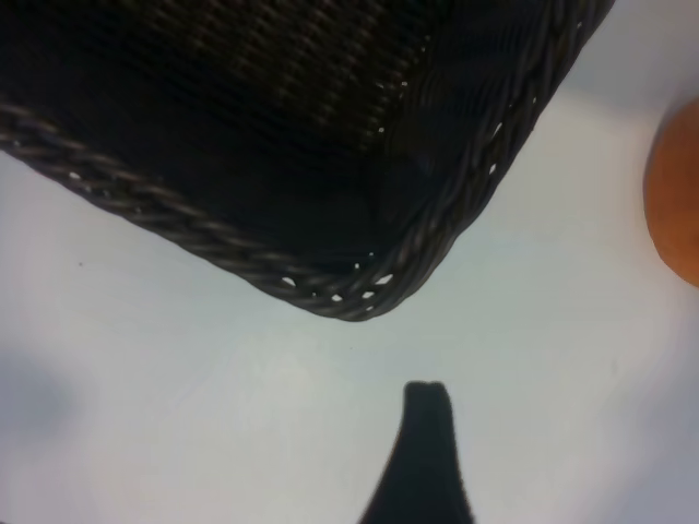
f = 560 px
- Looking at this photo, what's the depth of the spot at pixel (652, 396)? Give it in millimeters. Tell me briefly.
- It's roughly 229 millimetres from the lens.
- If you stretched a string from the spot at pixel (652, 396) straight to the spot at pixel (352, 355), how long would it be? Give it in millimeters. Tell me briefly.
- That's roughly 123 millimetres.
- What depth does the camera see the spot at pixel (300, 473) at? Give it in millimeters. Tell me briefly.
- The depth is 235 millimetres.
